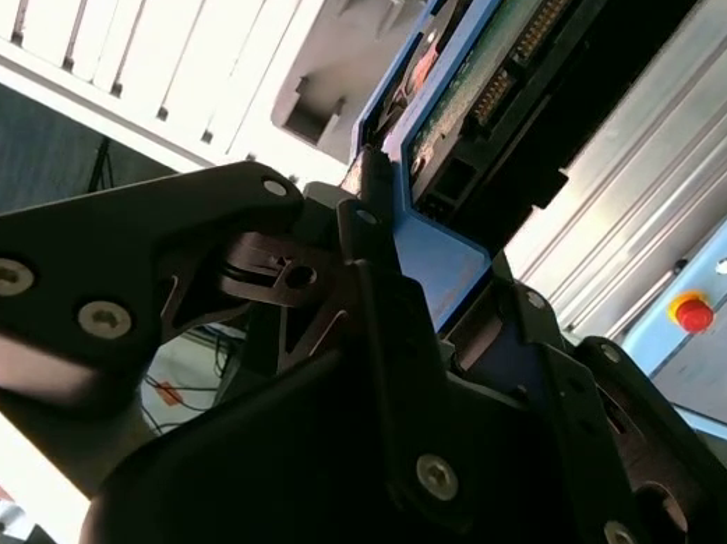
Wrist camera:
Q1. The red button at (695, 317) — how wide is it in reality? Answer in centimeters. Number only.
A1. 2.8

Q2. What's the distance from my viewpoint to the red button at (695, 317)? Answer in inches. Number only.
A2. 19.0

